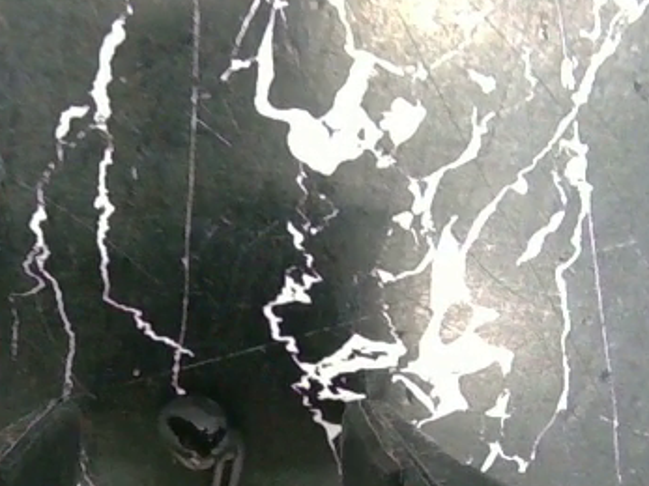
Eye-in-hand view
[request] the spot at pixel 159,443 further than 4 inches from cam
Yes or no?
[reply] Yes.
[request] distance the spot at pixel 311,169 and the spot at pixel 547,271
Use inches.
[reply] Approximately 2 inches.
[request] how far away is the spot at pixel 311,169 from the camera in this shot
Use inches.
[reply] Approximately 6 inches.
[request] What depth does the camera see the spot at pixel 547,271 at (inches)?
[reply] Approximately 6 inches.
[request] What's the distance to the spot at pixel 272,98 from the camera position (inches)?
[reply] Approximately 5 inches.
